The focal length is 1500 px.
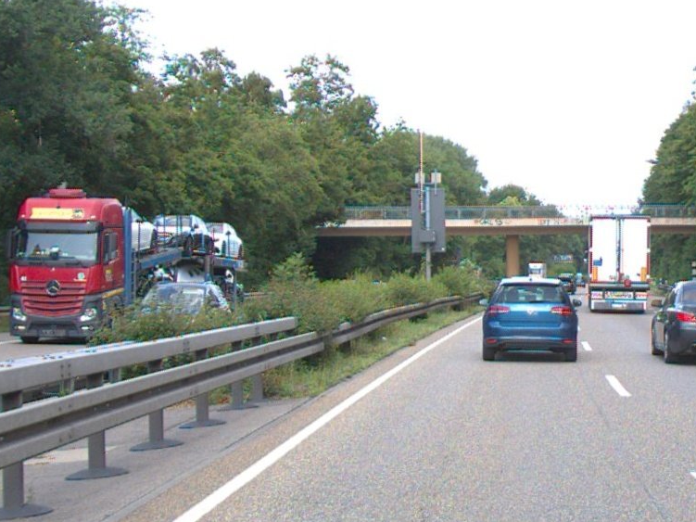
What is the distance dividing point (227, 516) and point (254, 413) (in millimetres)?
8043

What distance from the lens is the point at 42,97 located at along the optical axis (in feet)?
178

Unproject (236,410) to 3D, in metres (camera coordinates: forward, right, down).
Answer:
(19.42, -1.40, 1.82)

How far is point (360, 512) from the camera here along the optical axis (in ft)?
33.2

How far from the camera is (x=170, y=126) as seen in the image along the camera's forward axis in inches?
2913

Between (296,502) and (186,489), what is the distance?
1.15 metres

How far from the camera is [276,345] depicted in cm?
2071

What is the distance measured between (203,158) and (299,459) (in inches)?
2415

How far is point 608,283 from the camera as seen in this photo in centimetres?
6166

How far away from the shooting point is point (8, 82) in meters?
55.9

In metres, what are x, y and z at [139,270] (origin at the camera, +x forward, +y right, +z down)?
(43.70, -5.90, 0.26)

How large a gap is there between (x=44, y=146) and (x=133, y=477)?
49.7 meters

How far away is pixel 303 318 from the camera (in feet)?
74.2

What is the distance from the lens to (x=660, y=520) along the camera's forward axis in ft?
31.4

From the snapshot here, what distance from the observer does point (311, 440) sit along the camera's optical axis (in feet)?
48.0

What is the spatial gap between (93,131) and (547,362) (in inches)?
1085

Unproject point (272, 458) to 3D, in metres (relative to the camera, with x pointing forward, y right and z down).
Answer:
(13.21, -0.64, 1.64)

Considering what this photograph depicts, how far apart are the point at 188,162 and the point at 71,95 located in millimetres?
20278
